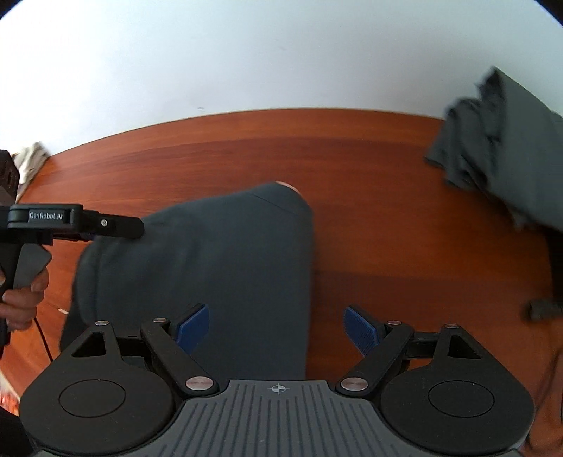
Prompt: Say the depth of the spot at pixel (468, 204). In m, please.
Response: 0.282 m.

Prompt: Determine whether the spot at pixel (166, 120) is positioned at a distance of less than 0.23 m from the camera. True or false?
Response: False.

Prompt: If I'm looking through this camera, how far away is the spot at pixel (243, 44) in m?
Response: 0.359 m.

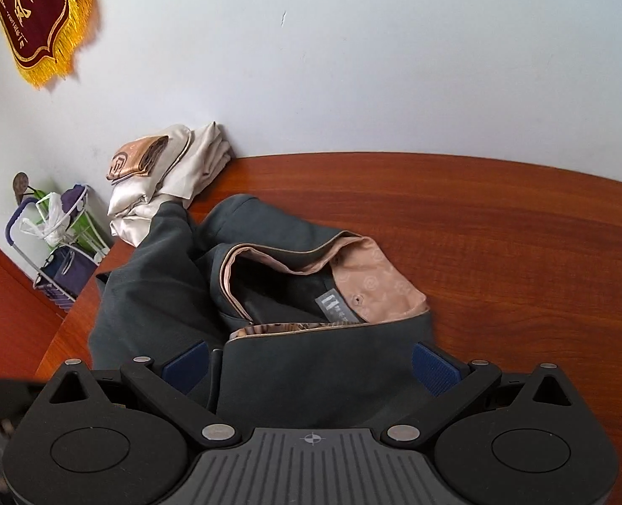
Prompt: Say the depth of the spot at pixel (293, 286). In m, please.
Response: 0.346 m.

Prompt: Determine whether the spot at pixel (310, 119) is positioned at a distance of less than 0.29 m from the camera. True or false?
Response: False.

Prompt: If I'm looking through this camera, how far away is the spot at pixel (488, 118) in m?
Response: 0.341 m.

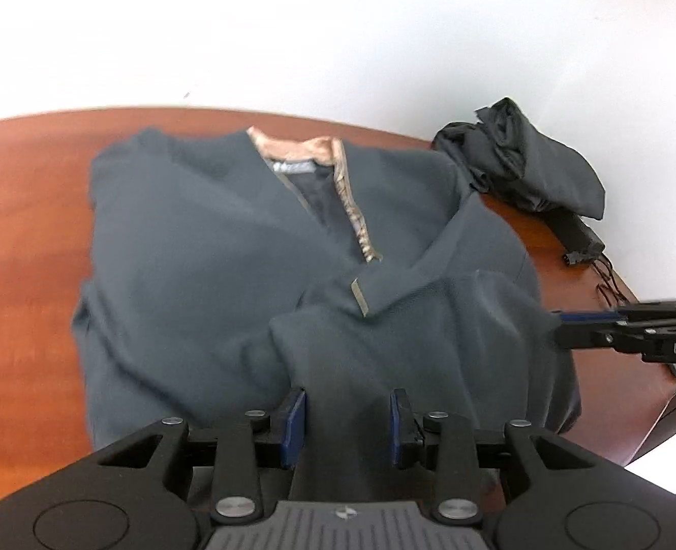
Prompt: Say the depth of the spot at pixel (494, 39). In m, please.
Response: 0.627 m.

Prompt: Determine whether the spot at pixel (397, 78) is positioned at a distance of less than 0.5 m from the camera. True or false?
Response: False.

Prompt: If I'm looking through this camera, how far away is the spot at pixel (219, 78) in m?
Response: 0.521 m.

